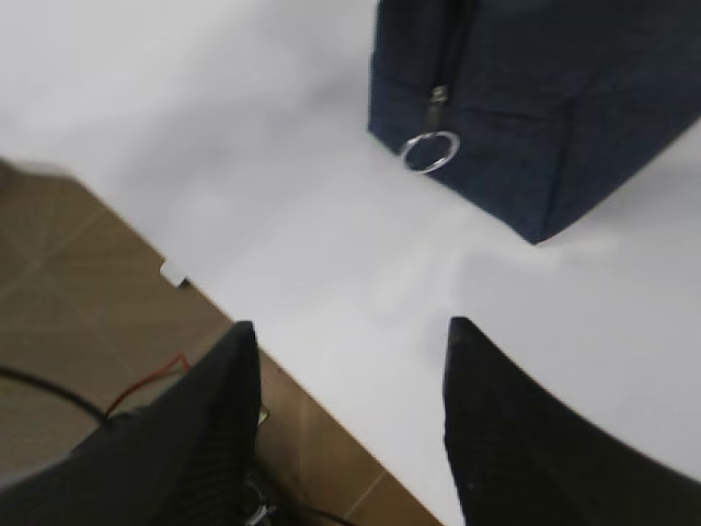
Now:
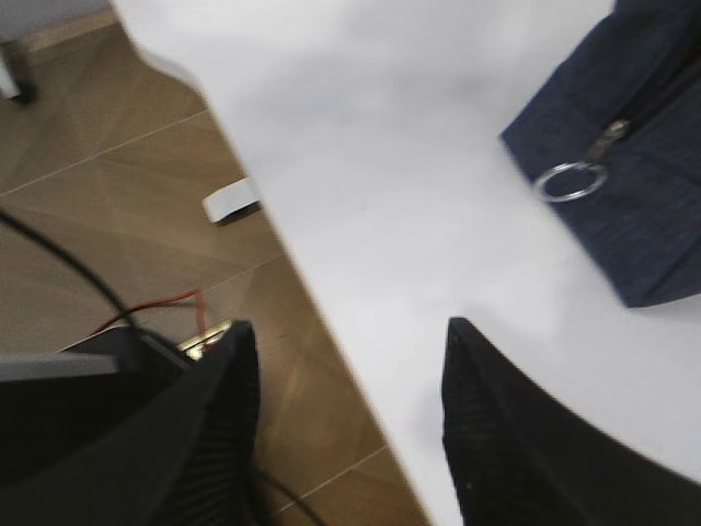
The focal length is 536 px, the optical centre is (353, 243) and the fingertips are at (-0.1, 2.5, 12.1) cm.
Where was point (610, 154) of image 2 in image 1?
[445, 117]
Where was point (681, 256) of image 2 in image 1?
[553, 184]
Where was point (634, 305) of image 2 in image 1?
[537, 240]
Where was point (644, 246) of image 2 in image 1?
[517, 186]
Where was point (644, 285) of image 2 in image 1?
[536, 220]
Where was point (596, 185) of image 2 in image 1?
[455, 147]
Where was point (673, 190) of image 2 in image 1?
[512, 131]
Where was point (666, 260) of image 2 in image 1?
[541, 192]
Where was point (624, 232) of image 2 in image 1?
[497, 181]
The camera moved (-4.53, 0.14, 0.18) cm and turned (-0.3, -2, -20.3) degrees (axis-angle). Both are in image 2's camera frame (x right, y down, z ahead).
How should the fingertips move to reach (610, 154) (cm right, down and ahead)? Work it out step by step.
Match in image 1: (445, 117)
Lens distortion: small
Corrected for the turn = (445, 117) rotated by (0.3, 2, 20.3) degrees = (503, 157)
Parallax in x = 503 − 610 = -107 px
Pixels from centre = 503 − 353 = 150 px
Depth = (focal length × move right − pixels from centre × move ahead) ÷ parallax = (536 × (-4.53) − 150 × 0.18) ÷ (-107) = (-2428.08 − 27) ÷ (-107) = -2455.08 ÷ (-107) = 22.9 cm
Right of the camera = (x − centre x) × depth ÷ focal length = (610 − 353) × 22.9 ÷ 536 = 11.0 cm
Down from the camera = (y − centre y) × depth ÷ focal length = (154 − 243) × 22.9 ÷ 536 = -3.8 cm
Offset = (right, down, depth) − fingertips = (11.0, -3.8, 22.9) − (-0.1, 2.5, 12.1) = (11.1, -6.3, 10.8) cm
Between the fingers? no
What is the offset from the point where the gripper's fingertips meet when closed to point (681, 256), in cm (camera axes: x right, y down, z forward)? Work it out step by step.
Match in image 1: (553, 184)
Lens distortion: small
Corrected for the turn = (553, 184) rotated by (0.3, 2, 20.3) degrees = (583, 258)
Parallax in x = 583 − 681 = -98 px
Pixels from centre = 583 − 353 = 230 px
Depth = (focal length × move right − pixels from centre × move ahead) ÷ parallax = (536 × (-4.53) − 230 × 0.18) ÷ (-98) = (-2428.08 − 41.4) ÷ (-98) = -2469.48 ÷ (-98) = 25.2 cm
Right of the camera = (x − centre x) × depth ÷ focal length = (681 − 353) × 25.2 ÷ 536 = 15.4 cm
Down from the camera = (y − centre y) × depth ÷ focal length = (256 − 243) × 25.2 ÷ 536 = 0.6 cm
Offset = (right, down, depth) − fingertips = (15.4, 0.6, 25.2) − (-0.1, 2.5, 12.1) = (15.5, -1.9, 13.1) cm
Between the fingers? no
